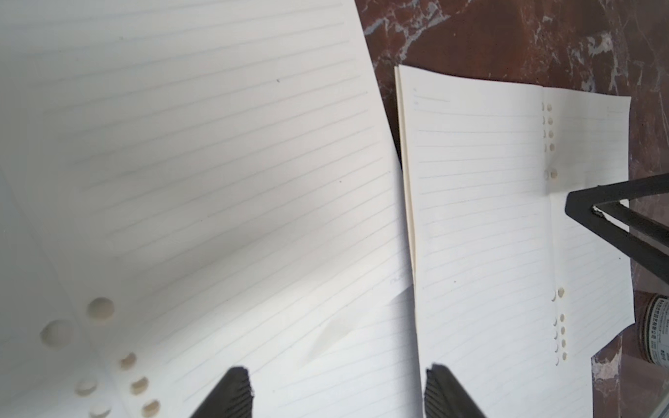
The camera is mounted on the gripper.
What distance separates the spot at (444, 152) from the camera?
20 cm.

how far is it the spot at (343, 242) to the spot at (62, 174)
11 cm.

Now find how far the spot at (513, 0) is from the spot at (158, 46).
24 cm.

